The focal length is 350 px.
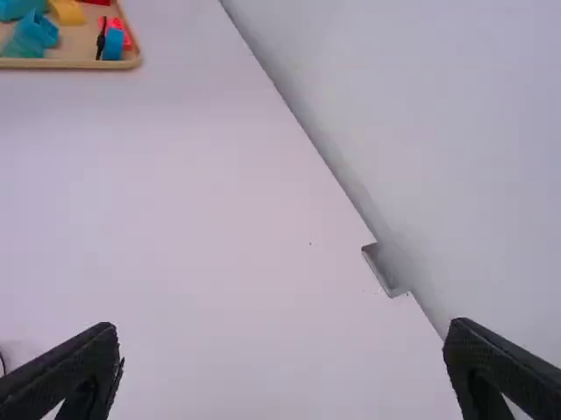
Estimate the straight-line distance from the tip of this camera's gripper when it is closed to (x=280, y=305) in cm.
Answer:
23.0

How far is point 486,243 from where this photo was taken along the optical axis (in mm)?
324

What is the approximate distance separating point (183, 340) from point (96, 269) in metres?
0.095

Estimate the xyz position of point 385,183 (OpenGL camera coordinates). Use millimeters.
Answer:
(125, 37, -416)

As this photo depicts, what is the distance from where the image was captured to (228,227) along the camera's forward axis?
0.354 m

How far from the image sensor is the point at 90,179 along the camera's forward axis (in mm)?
336

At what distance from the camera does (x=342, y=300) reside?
344mm

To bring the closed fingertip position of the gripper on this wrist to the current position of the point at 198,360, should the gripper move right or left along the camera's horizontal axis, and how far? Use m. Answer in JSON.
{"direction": "left", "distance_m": 0.066}

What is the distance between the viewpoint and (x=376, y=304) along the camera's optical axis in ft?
1.166

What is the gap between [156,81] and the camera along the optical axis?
0.457 m

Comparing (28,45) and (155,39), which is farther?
(155,39)

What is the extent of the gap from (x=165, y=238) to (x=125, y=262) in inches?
1.62

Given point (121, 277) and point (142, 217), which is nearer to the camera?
point (121, 277)

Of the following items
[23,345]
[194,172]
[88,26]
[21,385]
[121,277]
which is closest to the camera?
[21,385]

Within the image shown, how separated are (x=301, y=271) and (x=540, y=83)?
0.259 m

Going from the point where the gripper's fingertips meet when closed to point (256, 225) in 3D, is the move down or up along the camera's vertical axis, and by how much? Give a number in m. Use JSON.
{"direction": "up", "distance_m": 0.023}

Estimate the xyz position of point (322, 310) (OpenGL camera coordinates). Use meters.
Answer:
(0.039, -0.093, -0.331)

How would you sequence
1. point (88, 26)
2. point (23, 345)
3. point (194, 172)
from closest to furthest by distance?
point (23, 345), point (194, 172), point (88, 26)

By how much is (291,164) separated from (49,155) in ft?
0.871

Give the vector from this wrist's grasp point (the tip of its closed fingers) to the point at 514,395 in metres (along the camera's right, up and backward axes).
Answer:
(0.046, -0.001, 0.027)

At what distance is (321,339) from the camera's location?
0.313 m

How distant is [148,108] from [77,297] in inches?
9.86

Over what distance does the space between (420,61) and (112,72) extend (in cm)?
37.4

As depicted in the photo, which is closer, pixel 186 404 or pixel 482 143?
pixel 186 404

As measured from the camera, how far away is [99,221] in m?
0.313

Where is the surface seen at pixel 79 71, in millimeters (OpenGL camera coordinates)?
(-251, 178, -422)

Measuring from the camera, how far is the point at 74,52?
17.12 inches
